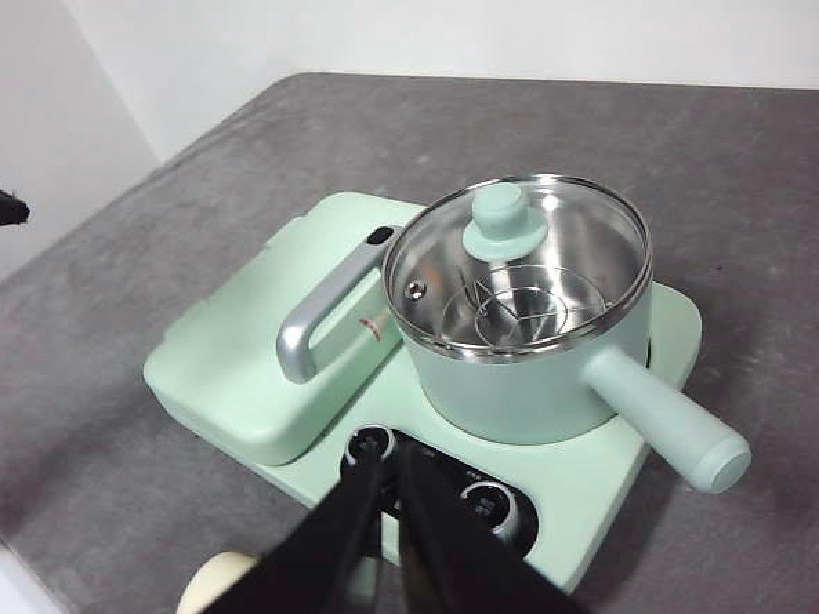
Input: To line up with the smooth green knob at column 502, row 217, should the gripper sidestep left or right?
[A] left [B] right
Output: [B] right
Input: which way from the lid at column 518, row 265 are the jaws in the image, right or left?
[A] left [B] right
Output: [A] left
